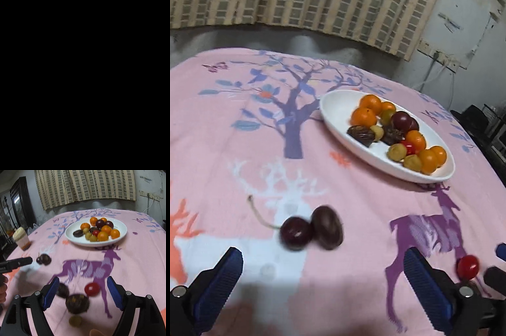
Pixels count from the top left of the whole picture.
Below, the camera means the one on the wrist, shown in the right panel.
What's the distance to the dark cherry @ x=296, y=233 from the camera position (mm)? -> I'd say 158 mm.
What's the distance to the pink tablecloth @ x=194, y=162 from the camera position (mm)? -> I'd say 191 mm.
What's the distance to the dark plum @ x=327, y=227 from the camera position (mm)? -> I'd say 160 mm.
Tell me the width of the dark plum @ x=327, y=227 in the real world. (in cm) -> Around 2.5 cm across.
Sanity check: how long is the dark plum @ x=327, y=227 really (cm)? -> That's around 3.9 cm.
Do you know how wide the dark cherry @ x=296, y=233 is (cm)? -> 2.9 cm or so.
